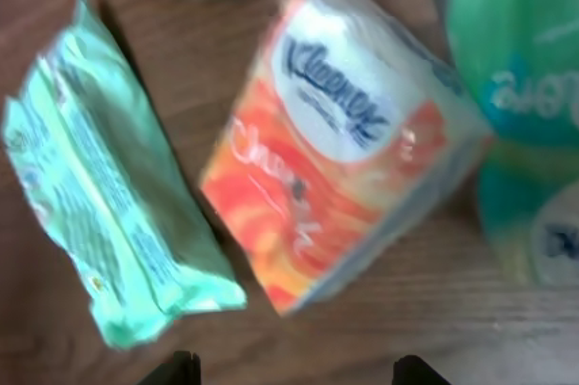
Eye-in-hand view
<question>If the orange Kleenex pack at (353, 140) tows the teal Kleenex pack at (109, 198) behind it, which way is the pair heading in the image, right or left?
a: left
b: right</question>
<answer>b</answer>
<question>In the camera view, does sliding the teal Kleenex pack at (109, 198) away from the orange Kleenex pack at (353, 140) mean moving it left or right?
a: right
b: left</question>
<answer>b</answer>
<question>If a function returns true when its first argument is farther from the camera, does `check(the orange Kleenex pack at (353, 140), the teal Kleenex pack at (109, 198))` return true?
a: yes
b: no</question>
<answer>b</answer>
